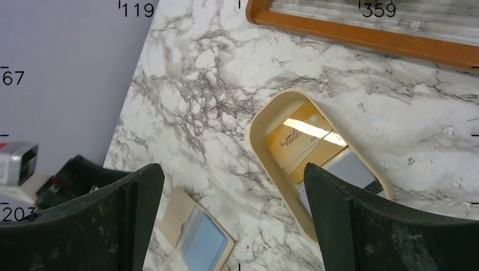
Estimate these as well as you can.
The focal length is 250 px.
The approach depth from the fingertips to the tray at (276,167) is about 100 mm.
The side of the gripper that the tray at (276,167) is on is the right.
